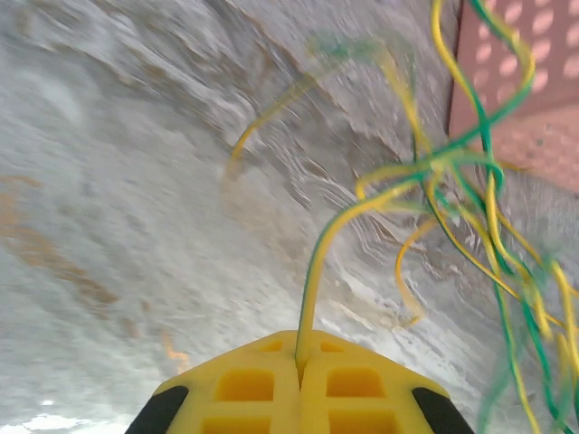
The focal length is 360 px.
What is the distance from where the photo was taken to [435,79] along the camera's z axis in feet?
0.694

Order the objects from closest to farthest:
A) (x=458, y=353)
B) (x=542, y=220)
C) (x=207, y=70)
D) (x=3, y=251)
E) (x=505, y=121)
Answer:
(x=3, y=251) < (x=207, y=70) < (x=505, y=121) < (x=458, y=353) < (x=542, y=220)

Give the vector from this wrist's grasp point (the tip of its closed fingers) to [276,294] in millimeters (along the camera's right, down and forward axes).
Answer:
(-9, 0, 70)

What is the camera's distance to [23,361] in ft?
0.397

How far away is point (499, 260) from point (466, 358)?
0.067 metres

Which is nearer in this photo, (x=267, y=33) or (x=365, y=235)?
(x=267, y=33)

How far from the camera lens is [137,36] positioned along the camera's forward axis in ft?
0.459

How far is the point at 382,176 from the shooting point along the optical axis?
0.192m

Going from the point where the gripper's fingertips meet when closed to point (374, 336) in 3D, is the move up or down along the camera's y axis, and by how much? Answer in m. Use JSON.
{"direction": "down", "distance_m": 0.028}

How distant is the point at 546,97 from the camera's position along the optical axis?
15.5cm

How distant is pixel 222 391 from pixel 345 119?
0.486 ft

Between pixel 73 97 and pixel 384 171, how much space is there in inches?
5.76

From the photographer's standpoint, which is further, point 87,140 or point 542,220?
point 542,220

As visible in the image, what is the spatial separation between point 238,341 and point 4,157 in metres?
0.111

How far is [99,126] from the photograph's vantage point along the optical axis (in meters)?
0.133

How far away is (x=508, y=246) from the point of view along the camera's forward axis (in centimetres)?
23.7

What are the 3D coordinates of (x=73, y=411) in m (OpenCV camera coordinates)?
(-0.080, 0.070, 0.127)

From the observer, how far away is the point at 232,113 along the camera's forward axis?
0.512 ft

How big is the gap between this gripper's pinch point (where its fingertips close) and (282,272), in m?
0.073

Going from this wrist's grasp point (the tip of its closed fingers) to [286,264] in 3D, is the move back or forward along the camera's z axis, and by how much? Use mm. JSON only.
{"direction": "forward", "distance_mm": 72}

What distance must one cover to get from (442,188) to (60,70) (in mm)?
196

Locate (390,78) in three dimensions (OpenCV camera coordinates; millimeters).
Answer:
(54, -77, 196)

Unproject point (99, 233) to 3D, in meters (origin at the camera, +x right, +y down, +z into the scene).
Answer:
(-0.073, 0.006, 0.132)

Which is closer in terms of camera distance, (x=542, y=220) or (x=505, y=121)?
(x=505, y=121)

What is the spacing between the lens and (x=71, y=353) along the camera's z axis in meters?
0.127

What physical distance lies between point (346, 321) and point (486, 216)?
0.121 metres

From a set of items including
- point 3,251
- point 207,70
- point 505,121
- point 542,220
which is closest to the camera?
point 3,251
